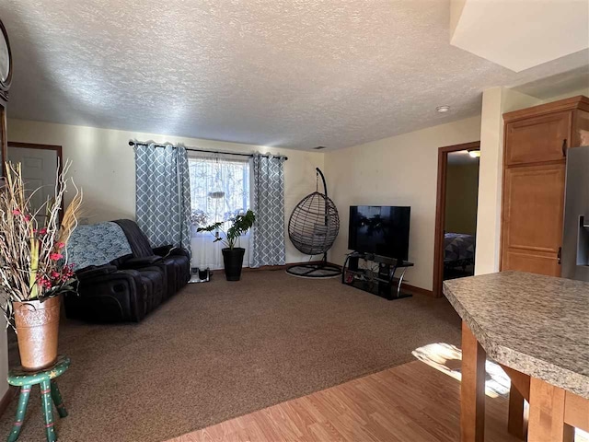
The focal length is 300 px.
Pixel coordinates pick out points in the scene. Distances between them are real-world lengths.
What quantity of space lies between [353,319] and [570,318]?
2.56 metres

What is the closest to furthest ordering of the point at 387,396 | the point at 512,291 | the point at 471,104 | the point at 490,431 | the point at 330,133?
the point at 512,291 → the point at 490,431 → the point at 387,396 → the point at 471,104 → the point at 330,133

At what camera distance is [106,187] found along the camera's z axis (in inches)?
185

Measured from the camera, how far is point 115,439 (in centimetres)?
159

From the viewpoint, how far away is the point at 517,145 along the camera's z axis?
104 inches

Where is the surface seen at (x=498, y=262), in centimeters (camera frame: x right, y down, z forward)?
(190, 39, 279)

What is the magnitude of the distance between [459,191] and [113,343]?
7929 millimetres

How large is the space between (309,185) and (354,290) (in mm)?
2687

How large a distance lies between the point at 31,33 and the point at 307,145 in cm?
418

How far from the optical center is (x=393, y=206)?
4.42 metres

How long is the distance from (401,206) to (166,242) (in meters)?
3.78

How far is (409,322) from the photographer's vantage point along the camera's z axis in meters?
3.24

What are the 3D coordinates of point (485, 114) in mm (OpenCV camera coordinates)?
(1847, -1028, 2895)

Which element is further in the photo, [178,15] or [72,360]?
[72,360]

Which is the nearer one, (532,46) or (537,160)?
(532,46)

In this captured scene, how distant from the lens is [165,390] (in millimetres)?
2021

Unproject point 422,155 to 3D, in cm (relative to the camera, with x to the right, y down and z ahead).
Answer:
(187, -96, 436)

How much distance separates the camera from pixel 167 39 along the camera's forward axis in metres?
2.06

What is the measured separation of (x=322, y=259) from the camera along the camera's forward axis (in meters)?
6.49

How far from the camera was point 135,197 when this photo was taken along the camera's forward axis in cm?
486

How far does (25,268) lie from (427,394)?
2.46 meters

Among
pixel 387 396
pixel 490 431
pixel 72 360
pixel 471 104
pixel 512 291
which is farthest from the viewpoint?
pixel 471 104

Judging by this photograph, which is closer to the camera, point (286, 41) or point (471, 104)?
point (286, 41)
